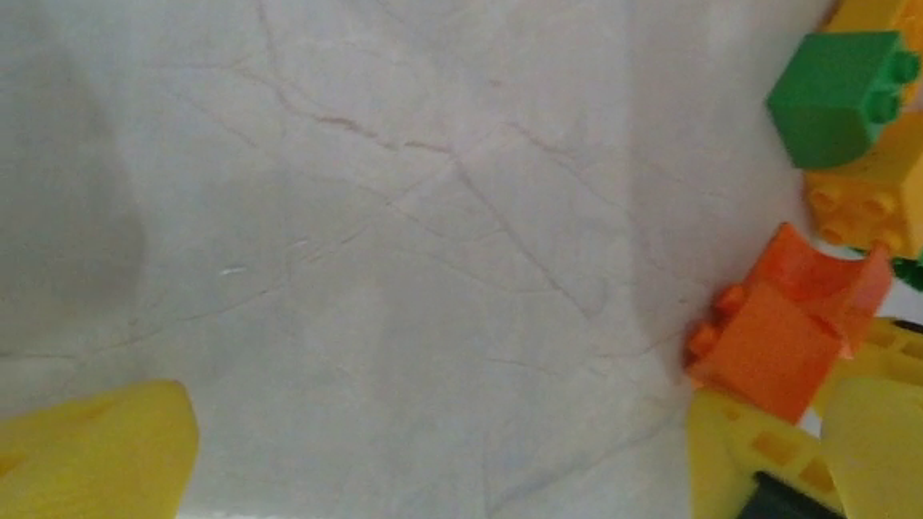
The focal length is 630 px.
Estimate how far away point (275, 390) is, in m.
0.111
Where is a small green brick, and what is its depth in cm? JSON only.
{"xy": [837, 93], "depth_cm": 17.9}
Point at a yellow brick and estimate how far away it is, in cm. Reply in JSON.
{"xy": [890, 197], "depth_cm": 19.3}
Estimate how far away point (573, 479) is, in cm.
16.2
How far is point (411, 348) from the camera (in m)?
0.127
